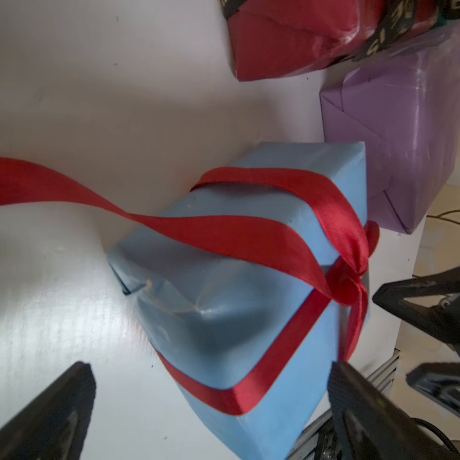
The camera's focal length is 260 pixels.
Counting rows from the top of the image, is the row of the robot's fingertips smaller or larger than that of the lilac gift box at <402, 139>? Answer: Larger.
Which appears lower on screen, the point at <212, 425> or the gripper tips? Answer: The point at <212, 425>.
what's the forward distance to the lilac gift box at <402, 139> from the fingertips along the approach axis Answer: 14.8 cm.
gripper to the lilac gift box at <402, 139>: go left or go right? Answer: Right.
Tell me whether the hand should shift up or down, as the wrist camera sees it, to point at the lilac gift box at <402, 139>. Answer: Up.
